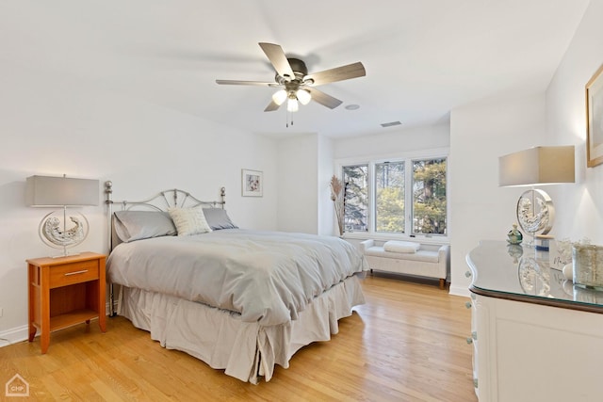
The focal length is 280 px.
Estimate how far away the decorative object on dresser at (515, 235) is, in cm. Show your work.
Endpoints: (514, 224), (514, 244)
Actual span ≈ 17.6 cm
Span in the image = 244 − 224 = 20 px
Distance = focal length × actual span ÷ span in the image = 280 × 17.6 ÷ 20 = 246.4 cm
